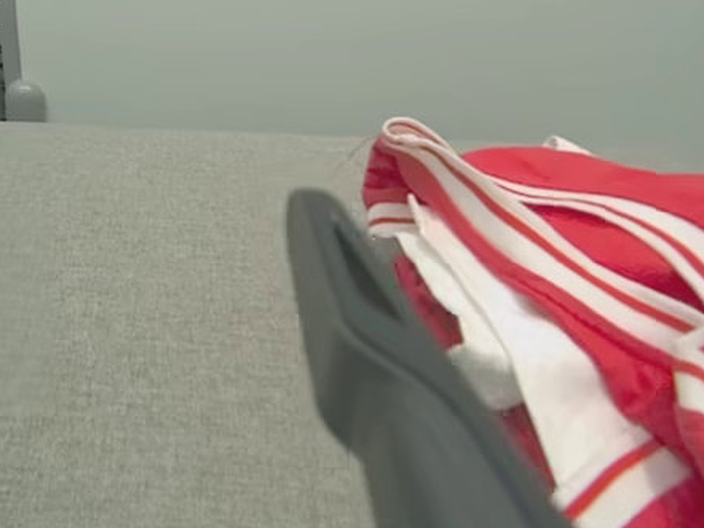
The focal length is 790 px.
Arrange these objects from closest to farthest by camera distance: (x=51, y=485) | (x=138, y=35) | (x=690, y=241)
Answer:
(x=51, y=485), (x=690, y=241), (x=138, y=35)

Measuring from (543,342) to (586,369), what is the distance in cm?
1.3

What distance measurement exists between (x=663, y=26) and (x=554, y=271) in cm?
55.6

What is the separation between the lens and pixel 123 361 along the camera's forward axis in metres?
0.284

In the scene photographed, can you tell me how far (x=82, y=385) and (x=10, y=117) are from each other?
0.543m

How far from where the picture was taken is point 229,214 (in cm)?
37.4

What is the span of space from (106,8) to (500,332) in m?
0.551

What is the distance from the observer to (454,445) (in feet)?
0.265

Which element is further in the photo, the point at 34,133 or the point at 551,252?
the point at 34,133

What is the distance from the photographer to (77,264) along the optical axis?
0.322 metres

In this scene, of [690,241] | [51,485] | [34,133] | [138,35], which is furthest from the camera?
[138,35]

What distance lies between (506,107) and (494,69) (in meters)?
0.042

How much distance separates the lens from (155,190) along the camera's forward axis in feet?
1.254

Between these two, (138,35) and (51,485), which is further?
(138,35)

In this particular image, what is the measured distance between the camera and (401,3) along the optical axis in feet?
2.296

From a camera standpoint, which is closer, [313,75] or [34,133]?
[34,133]

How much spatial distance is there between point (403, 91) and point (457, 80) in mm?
48

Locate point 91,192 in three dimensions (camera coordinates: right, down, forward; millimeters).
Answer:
(-126, -35, 373)

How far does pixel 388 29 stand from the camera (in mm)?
714

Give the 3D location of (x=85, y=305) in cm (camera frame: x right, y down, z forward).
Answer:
(-10.4, 1.7, 30.3)

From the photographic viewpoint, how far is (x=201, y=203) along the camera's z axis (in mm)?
378

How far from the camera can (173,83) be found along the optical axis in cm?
72.2

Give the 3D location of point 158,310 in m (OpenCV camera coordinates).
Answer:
(-0.075, 0.019, 0.310)
